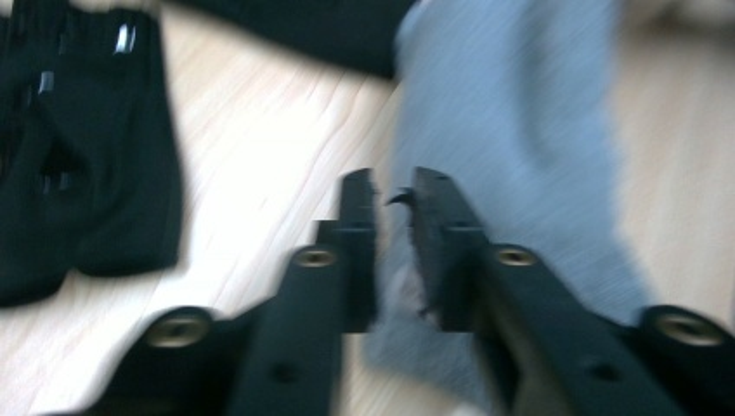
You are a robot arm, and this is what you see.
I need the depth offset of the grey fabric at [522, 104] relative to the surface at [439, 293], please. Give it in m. About 0.109m
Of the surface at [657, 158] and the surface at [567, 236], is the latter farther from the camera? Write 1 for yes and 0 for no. 0
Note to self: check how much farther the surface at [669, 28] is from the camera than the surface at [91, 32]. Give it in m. About 0.058m
